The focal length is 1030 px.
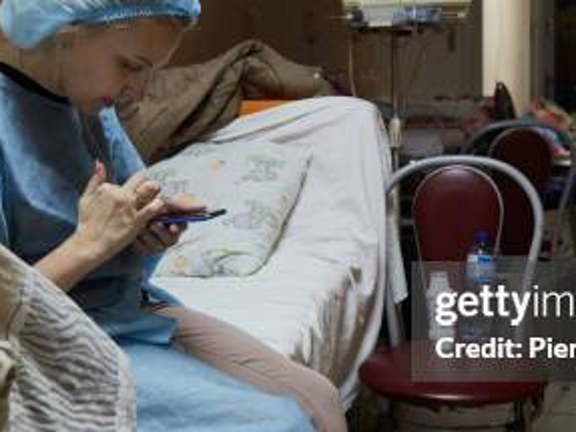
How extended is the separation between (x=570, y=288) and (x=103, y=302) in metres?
1.98

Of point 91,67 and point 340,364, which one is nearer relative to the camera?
point 91,67

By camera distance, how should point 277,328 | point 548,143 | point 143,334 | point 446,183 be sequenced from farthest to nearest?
1. point 548,143
2. point 446,183
3. point 277,328
4. point 143,334

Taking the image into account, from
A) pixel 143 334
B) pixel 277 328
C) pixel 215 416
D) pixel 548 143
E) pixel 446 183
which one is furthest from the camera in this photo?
pixel 548 143

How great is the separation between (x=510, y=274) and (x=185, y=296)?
0.78 m

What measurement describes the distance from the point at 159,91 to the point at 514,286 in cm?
105

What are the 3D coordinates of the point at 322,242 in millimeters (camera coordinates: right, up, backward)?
(81, -61, -2432)

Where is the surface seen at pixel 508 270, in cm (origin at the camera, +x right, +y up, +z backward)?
(52, -13, -240)

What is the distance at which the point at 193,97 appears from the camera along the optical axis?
2.68m

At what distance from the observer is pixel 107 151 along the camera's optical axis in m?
1.72

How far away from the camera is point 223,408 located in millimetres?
1342

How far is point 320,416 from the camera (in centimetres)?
150

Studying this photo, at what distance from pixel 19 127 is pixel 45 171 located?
0.07 metres

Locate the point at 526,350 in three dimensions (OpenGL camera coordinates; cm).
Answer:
(51, -29, -220)

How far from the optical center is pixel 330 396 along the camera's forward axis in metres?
1.57

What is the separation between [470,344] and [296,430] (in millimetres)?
994

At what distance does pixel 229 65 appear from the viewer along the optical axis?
2.79m

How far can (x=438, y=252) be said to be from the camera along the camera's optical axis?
2400mm

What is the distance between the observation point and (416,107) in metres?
4.19

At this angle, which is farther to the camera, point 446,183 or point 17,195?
point 446,183

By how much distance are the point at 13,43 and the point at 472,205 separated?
3.94 feet

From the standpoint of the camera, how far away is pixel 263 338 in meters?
1.83

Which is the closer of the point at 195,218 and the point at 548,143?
the point at 195,218
